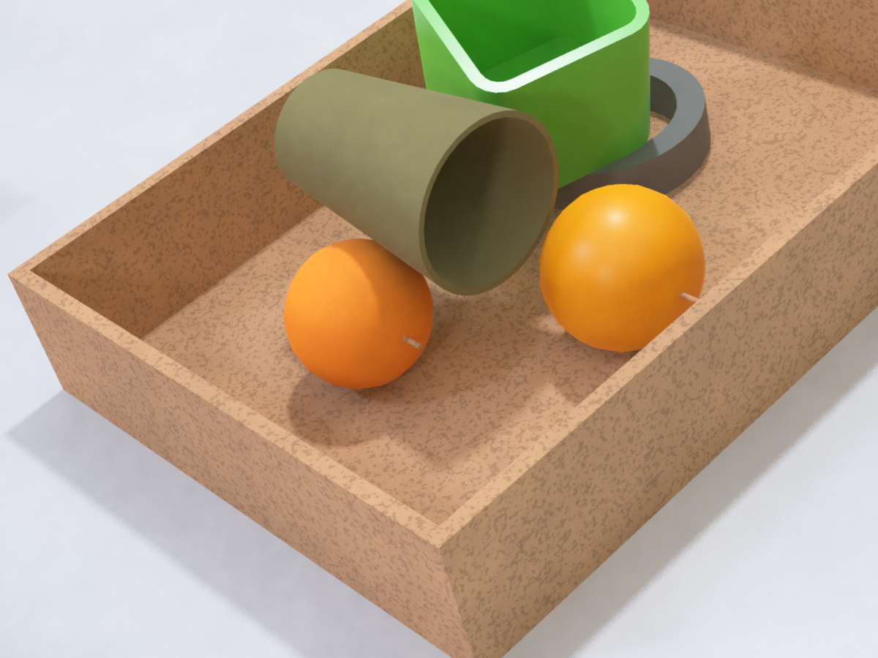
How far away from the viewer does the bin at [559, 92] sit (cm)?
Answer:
approximately 82.1 centimetres
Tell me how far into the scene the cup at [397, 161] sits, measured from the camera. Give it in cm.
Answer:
approximately 76.1 centimetres
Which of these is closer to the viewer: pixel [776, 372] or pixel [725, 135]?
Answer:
pixel [776, 372]
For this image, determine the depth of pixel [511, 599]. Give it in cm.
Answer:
approximately 69.0 centimetres
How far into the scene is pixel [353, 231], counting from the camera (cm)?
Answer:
approximately 93.1 centimetres
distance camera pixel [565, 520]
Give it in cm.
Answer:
approximately 69.6 centimetres
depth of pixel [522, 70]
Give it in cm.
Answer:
approximately 91.8 centimetres
